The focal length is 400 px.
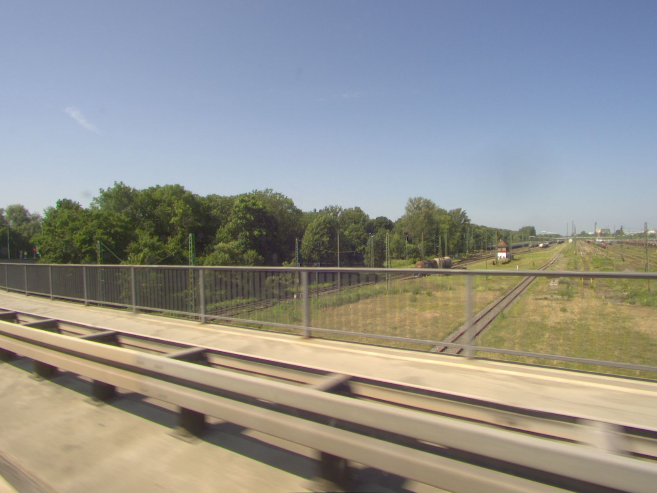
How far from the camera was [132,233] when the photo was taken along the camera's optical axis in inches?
3050

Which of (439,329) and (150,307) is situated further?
(439,329)

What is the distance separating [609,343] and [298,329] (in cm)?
3128

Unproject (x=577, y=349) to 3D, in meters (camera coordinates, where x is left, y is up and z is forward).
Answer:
(-22.32, -8.84, 35.51)

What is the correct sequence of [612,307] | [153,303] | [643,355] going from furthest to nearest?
[612,307] → [643,355] → [153,303]

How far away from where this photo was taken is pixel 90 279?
10.0m

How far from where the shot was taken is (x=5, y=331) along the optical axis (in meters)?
4.59

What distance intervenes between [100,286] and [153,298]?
7.75 feet

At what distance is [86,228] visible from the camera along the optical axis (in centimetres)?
6930

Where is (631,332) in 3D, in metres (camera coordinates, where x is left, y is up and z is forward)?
(-31.67, -8.61, 41.47)

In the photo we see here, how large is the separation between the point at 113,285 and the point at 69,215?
249 feet

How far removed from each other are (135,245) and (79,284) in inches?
2782

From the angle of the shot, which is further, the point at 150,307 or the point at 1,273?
the point at 1,273

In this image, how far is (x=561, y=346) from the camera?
120ft

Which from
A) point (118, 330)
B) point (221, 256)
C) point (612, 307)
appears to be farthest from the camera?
point (221, 256)

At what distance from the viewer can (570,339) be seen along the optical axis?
1528 inches

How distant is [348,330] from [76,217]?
56562mm

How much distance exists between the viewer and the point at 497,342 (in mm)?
38518

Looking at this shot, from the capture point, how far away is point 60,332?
4681mm

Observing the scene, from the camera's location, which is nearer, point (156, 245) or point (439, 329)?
point (439, 329)

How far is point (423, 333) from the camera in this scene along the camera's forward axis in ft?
141

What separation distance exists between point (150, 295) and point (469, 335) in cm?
4114

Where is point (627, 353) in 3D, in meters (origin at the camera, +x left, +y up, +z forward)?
(-25.49, -8.74, 33.74)
